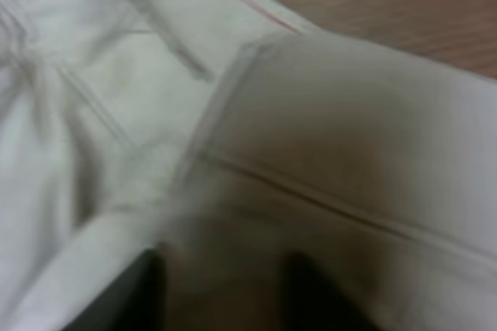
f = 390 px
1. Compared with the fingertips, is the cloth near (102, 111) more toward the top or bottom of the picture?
The cloth near (102, 111) is closer to the top edge than the fingertips.
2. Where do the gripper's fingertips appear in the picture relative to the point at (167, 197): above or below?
In the picture, the gripper's fingertips are below the point at (167, 197).
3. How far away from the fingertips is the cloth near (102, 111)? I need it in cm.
The gap is 9.3 centimeters.
